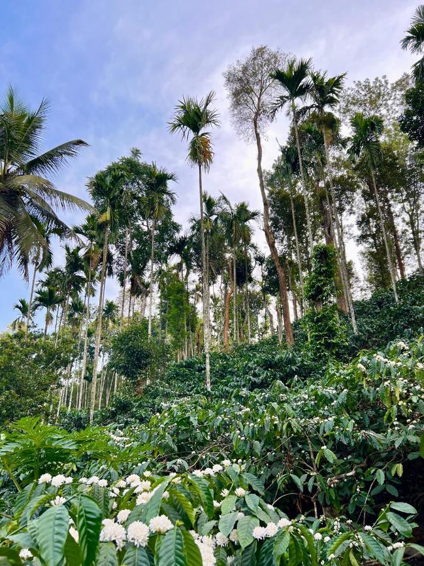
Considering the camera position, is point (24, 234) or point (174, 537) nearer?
point (174, 537)

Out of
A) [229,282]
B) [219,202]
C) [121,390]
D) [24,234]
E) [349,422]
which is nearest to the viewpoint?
[349,422]

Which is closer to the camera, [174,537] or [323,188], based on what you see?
[174,537]

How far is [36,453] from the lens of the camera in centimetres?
172

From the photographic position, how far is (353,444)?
2738 mm

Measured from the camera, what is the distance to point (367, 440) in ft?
8.34

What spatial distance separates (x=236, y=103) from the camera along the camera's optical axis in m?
12.8

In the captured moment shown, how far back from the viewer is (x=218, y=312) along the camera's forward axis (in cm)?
2850

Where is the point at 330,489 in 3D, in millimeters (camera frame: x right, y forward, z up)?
(886, 2373, -1540)

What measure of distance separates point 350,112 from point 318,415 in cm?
1813

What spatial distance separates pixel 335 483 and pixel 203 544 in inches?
82.0

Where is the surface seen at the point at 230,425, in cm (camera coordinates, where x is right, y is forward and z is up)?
(19, 331, -148)

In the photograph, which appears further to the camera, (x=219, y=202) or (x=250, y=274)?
(x=250, y=274)

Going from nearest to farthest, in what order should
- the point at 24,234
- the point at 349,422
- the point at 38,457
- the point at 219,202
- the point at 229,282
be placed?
1. the point at 38,457
2. the point at 349,422
3. the point at 24,234
4. the point at 219,202
5. the point at 229,282

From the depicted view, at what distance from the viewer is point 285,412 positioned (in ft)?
9.03

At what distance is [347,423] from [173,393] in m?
7.70

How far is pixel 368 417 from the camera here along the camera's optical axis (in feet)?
10.6

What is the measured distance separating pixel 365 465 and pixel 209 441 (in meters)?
1.47

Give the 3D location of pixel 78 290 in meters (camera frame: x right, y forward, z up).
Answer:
(-7.96, 19.00, -0.43)

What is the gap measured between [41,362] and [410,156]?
1902 centimetres

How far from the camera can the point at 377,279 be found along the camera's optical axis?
22094mm

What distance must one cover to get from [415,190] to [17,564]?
20627mm

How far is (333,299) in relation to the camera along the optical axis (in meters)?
8.53
